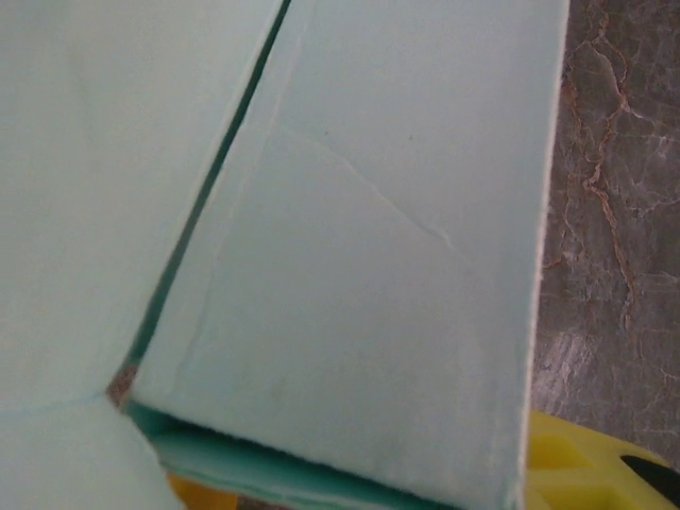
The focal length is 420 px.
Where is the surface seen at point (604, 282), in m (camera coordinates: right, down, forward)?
(0.103, 0.010, 0.159)

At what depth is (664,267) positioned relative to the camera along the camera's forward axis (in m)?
0.162

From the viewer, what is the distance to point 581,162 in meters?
0.176

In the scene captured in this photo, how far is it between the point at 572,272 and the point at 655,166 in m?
0.067

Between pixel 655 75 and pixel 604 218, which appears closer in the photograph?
pixel 604 218

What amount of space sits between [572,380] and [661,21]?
18.7cm

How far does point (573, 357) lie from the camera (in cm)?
14.9

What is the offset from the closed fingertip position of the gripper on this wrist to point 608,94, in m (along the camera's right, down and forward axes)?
(0.124, -0.109, 0.095)

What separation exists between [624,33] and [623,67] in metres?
0.021

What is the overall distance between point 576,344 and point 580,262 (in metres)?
0.032

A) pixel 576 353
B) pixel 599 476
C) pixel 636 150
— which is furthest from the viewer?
pixel 636 150

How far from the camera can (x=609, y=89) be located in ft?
0.623

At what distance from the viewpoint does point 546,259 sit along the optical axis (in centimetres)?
16.0

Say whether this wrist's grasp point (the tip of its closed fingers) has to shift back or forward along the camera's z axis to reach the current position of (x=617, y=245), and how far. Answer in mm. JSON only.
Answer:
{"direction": "forward", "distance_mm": 71}

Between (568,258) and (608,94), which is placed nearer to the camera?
(568,258)

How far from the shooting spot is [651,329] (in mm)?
154

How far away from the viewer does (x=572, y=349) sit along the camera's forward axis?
0.150 meters

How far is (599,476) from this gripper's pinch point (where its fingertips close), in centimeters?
5.1

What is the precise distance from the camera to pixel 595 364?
0.148 meters

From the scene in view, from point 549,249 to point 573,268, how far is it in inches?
0.44

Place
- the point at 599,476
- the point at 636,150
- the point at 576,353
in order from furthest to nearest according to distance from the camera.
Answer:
the point at 636,150 → the point at 576,353 → the point at 599,476

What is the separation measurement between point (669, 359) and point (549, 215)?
67mm

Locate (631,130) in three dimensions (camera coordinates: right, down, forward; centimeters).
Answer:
(13.1, -5.6, 18.3)

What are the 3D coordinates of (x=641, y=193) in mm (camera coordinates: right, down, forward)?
(128, -26, 173)

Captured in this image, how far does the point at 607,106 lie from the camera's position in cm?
18.7

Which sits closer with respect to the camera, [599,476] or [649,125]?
[599,476]
